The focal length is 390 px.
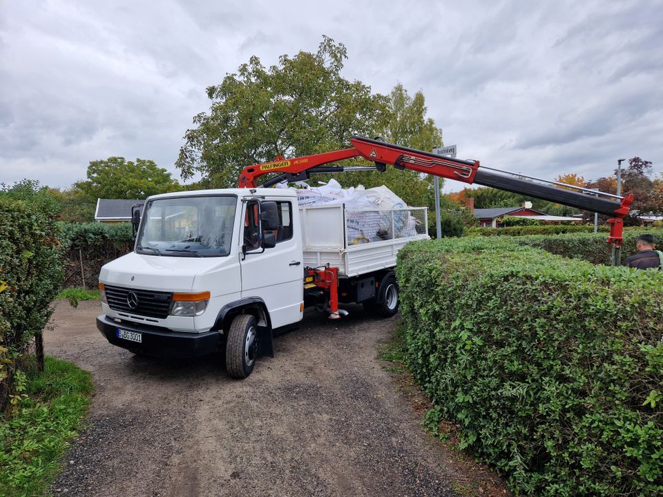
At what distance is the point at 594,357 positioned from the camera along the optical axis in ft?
7.76

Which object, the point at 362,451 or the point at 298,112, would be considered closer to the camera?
the point at 362,451

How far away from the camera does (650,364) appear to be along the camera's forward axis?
6.91ft

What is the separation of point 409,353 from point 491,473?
218 cm

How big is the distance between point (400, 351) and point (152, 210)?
414cm

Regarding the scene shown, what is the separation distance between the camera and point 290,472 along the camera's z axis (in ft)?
10.5

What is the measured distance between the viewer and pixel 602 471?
90.9 inches

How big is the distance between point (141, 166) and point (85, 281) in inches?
1534

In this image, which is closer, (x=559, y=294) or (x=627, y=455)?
(x=627, y=455)

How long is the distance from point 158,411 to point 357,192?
5.38 m

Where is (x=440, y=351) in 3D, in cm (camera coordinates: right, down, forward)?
(112, 105, 400)

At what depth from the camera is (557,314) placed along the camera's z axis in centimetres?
258

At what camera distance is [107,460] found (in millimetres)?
3385

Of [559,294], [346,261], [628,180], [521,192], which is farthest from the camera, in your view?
[628,180]

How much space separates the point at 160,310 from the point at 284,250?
1917 millimetres

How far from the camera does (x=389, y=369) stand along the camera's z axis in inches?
208

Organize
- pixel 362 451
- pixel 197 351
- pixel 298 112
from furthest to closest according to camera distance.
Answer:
pixel 298 112 → pixel 197 351 → pixel 362 451

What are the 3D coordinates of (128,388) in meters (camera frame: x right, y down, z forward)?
(-2.46, 1.70, 4.74)

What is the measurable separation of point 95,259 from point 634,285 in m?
12.7

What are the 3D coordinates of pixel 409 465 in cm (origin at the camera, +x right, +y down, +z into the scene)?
(65, 180, 326)

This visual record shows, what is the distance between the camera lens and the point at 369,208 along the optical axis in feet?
24.8

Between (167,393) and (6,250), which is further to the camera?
(167,393)

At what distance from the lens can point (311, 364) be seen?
5551 millimetres
